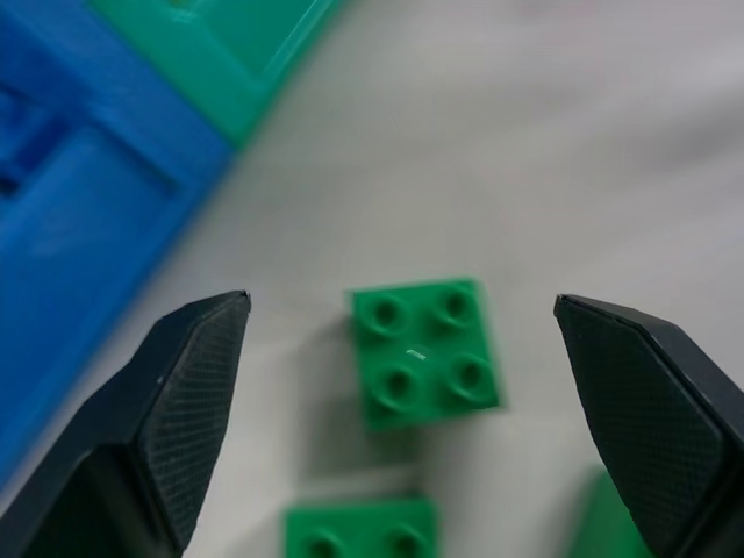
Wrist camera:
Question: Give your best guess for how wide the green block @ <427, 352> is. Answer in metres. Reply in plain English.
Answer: The true width of the green block @ <427, 352> is 0.031 metres.

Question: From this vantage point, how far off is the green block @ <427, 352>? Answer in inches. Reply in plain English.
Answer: The z-distance from the camera to the green block @ <427, 352> is 4.2 inches.

